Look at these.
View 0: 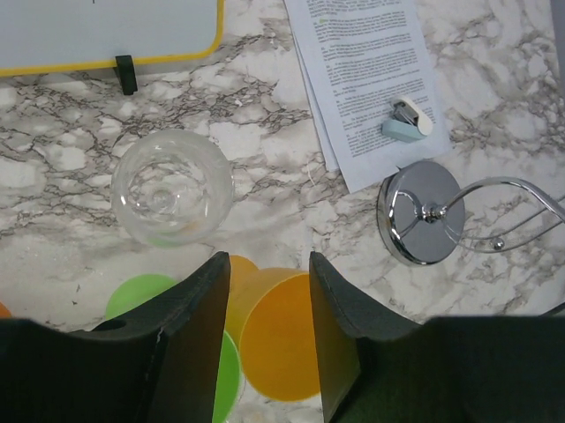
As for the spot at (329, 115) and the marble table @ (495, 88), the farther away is the marble table @ (495, 88).
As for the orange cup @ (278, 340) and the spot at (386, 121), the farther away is the spot at (386, 121).
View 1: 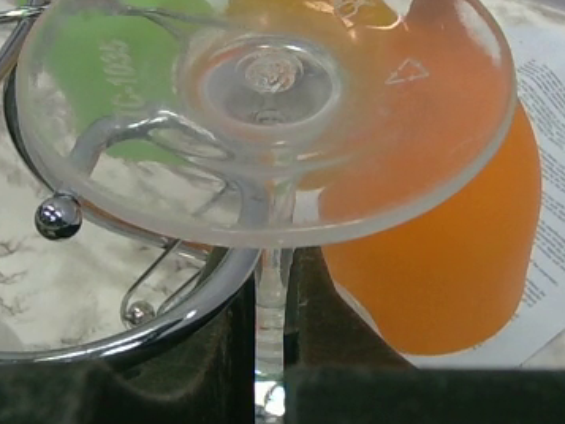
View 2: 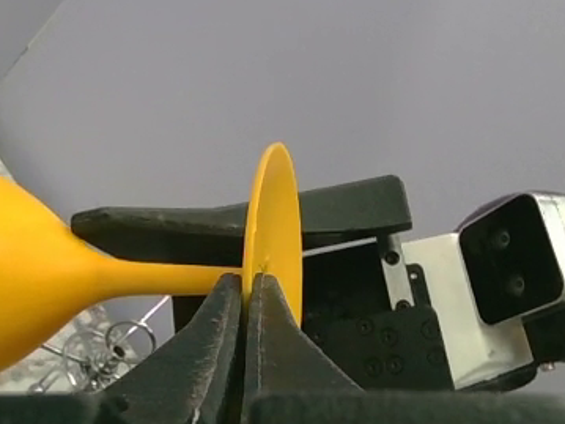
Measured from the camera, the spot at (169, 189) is 0.896 m away.
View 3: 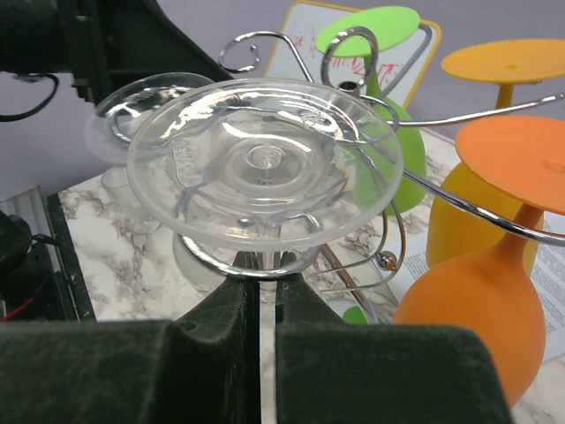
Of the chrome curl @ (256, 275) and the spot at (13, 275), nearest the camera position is the chrome curl @ (256, 275).
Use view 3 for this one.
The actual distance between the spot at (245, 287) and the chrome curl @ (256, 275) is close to 0.011 m.
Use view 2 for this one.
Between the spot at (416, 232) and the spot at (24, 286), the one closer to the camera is the spot at (24, 286).
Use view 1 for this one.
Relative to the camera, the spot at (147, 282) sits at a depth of 0.466 m.
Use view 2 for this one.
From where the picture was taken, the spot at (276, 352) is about 0.095 m away.
